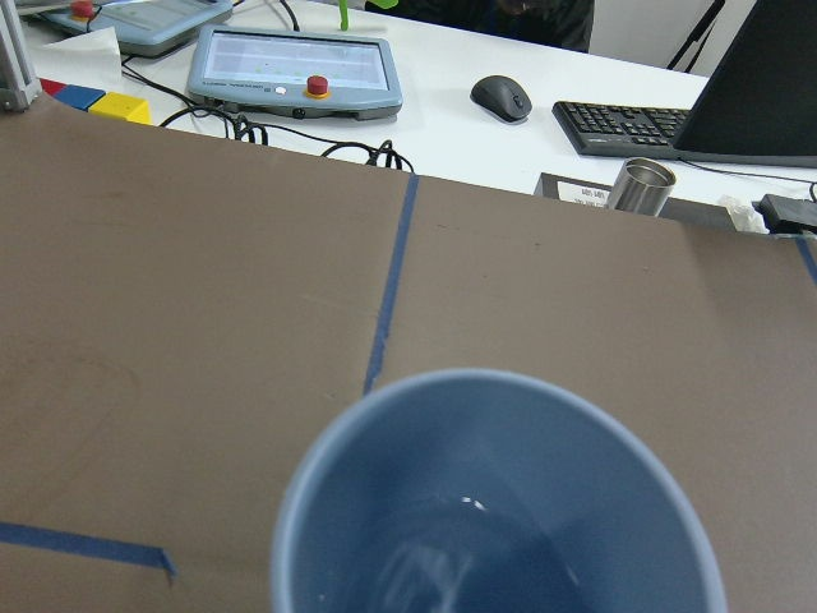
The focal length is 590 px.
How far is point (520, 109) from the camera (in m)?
0.91
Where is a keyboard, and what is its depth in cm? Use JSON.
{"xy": [608, 130], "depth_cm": 89.3}
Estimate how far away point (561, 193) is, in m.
0.66
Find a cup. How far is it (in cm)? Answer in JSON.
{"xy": [642, 185], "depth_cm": 60.6}
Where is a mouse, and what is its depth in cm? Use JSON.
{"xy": [494, 92], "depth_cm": 91.4}
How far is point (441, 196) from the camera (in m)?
0.56
